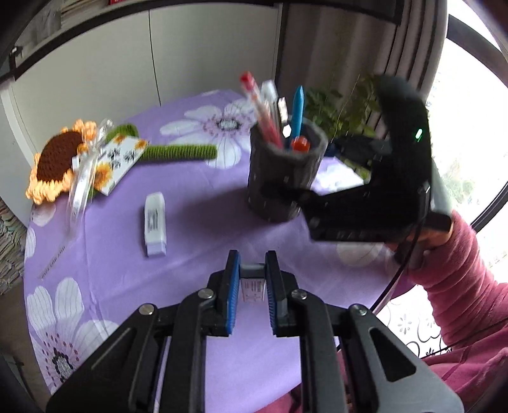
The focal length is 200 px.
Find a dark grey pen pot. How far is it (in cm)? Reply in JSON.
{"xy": [291, 168], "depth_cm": 15.6}
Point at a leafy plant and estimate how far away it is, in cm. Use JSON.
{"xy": [337, 115], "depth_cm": 51.2}
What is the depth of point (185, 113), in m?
0.38
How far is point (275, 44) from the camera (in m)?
0.62
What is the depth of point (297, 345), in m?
0.14
